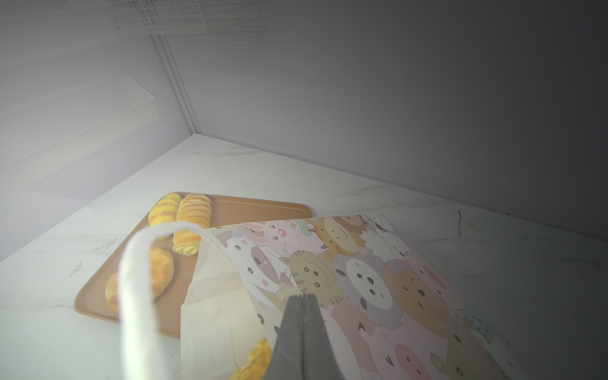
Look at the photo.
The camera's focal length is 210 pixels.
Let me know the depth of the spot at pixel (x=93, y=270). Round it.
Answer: 41 cm.
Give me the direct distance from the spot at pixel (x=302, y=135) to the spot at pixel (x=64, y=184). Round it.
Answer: 63 cm.
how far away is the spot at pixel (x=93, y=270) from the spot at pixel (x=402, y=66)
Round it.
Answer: 70 cm.
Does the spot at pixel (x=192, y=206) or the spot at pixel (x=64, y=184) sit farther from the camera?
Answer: The spot at pixel (x=64, y=184).
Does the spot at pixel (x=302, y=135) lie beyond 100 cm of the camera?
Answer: Nope.
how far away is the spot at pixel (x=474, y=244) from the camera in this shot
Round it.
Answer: 39 cm.
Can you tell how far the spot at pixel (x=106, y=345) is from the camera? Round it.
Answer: 32 cm.
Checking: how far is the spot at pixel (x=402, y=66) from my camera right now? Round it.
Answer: 40 cm.
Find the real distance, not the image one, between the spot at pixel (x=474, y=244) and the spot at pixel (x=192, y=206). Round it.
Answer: 56 cm.
